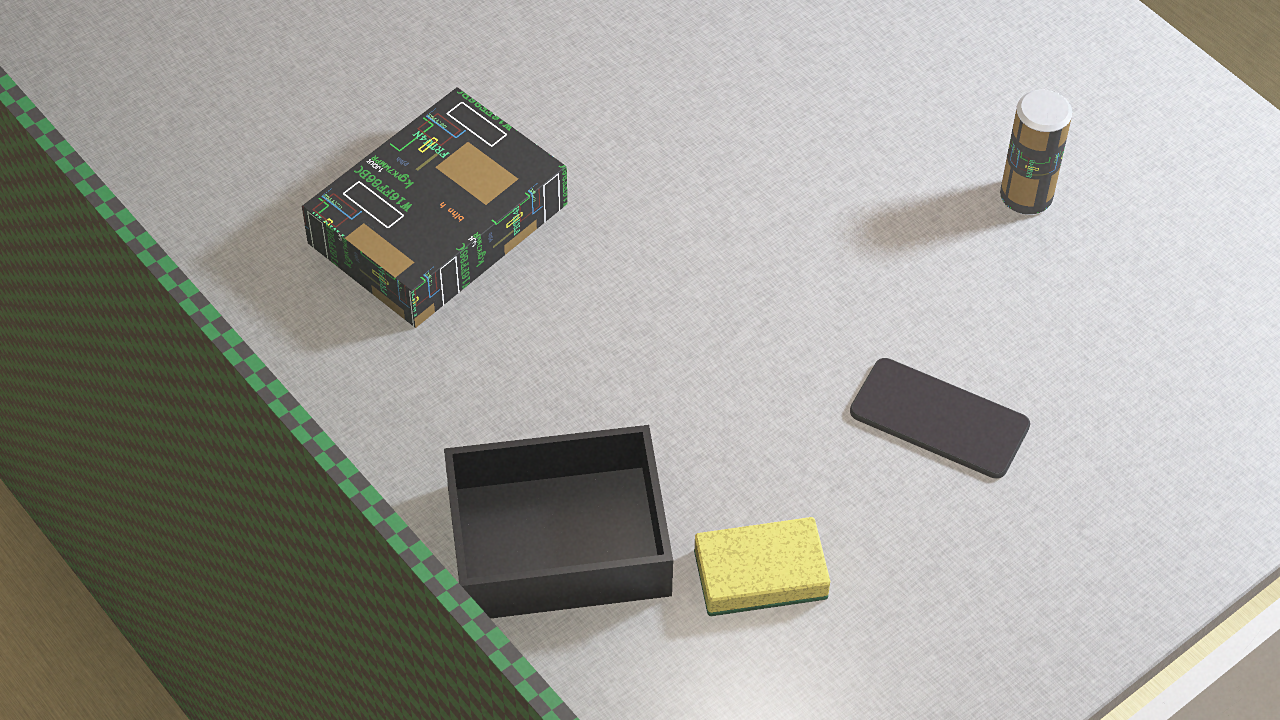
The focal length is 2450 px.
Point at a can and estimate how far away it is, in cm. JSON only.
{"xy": [1035, 151], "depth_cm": 235.2}
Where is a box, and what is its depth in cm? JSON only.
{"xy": [435, 206], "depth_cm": 235.8}
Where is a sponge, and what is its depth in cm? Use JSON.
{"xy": [761, 566], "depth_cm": 216.1}
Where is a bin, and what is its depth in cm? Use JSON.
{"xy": [559, 521], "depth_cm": 221.7}
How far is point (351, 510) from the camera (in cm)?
185.6
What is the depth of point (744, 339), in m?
2.342
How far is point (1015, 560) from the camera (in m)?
2.201
